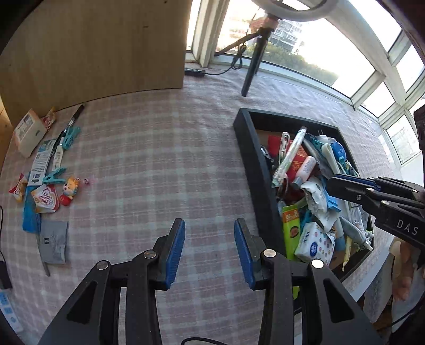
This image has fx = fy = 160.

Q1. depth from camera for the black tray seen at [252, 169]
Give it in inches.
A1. 9.3

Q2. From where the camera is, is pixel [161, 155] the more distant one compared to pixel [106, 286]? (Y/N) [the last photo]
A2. Y

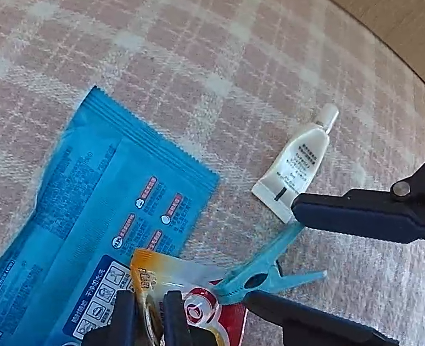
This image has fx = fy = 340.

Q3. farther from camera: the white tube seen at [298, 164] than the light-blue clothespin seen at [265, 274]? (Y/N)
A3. Y

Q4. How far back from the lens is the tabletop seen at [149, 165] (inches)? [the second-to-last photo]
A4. 9.4

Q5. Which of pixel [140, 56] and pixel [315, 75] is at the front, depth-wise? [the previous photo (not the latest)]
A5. pixel [140, 56]

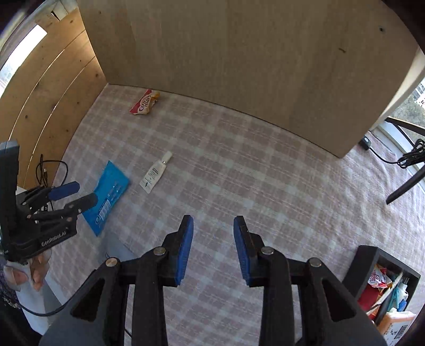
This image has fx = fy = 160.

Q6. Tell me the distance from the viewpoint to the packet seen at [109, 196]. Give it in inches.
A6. 9.1

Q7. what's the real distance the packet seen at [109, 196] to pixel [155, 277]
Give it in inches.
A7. 9.0

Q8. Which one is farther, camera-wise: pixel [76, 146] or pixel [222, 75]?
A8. pixel [76, 146]

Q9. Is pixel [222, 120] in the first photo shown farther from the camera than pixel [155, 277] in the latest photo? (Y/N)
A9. Y

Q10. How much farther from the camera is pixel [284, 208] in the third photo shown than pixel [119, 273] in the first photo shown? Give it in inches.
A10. 5.3

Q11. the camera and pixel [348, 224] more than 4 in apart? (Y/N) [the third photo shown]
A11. Y

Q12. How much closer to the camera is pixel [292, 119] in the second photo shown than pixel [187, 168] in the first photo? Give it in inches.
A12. 2.3

